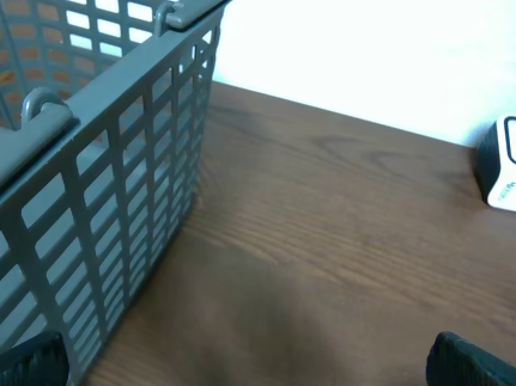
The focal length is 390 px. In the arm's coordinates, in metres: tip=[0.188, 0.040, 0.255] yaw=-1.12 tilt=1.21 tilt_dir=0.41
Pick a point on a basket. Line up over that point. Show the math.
Basket: at (11, 251)
Going straight down, the gripper lands: below the image
Gap right in the image ≈ -0.087 m
Gap up in the image ≈ 0.051 m
Image right, in the arm's axes = (cos(yaw), sin(yaw)) = (cos(-1.12), sin(-1.12)) = (0.436, -0.900)
Image up, in the arm's axes = (-sin(yaw), cos(yaw)) = (0.900, 0.436)
Move = gap right · image right + gap up · image up = -0.087 · (0.436, -0.900) + 0.051 · (0.900, 0.436) = (0.008, 0.101) m
Goal = tip + move = (0.188, 0.040) + (0.008, 0.101) = (0.196, 0.141) m
Length of the move = √(0.008² + 0.101²) = 0.101 m
Already lined up (within 0.02 m)? 0.101 ≥ 0.02, so no
